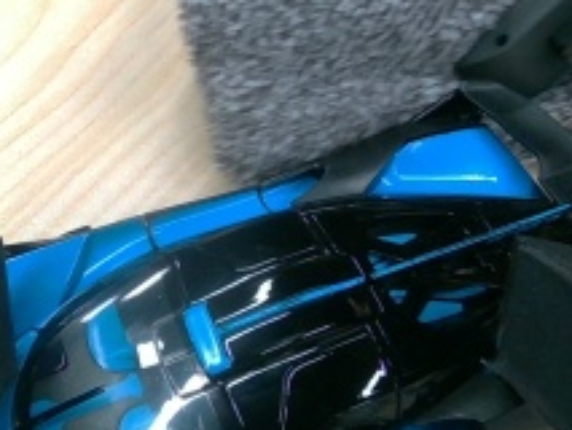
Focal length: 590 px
Operator: Is the distance from the camera to the blue toy car at (261, 353) smaller than the distance from the camera to point (132, 119)? Reply YES or NO.
Robot: YES
Operator: What's the camera's distance to point (530, 251) (inches)?
Robot: approx. 3.4 in
Operator: What's the extra depth of point (374, 116) beyond point (280, 409) (inches)?
Robot: approx. 1.6 in
Operator: How far back from the lens is point (108, 178) (inches)?
Robot: approx. 5.6 in
Operator: Please determine how far apart point (374, 116) and the blue toy car at (261, 353) are. Give it in inches.
Robot: approx. 2.5 in
Operator: Say the depth of point (60, 404). Give it in inches.
Robot: approx. 3.5 in
Operator: What's the distance from my viewpoint to point (482, 348) (inches)?
Robot: approx. 4.0 in
